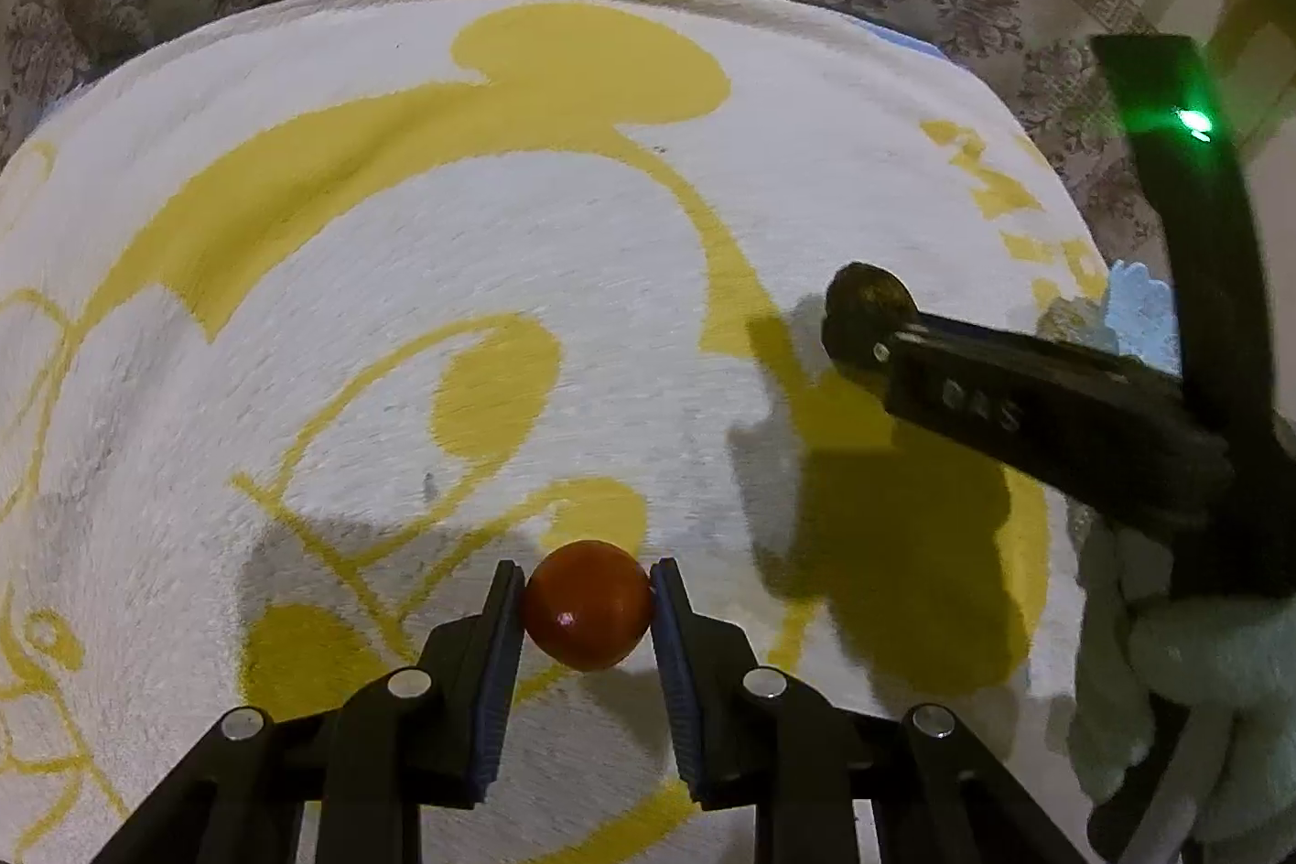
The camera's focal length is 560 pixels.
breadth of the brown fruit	26 millimeters
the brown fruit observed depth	106 millimeters
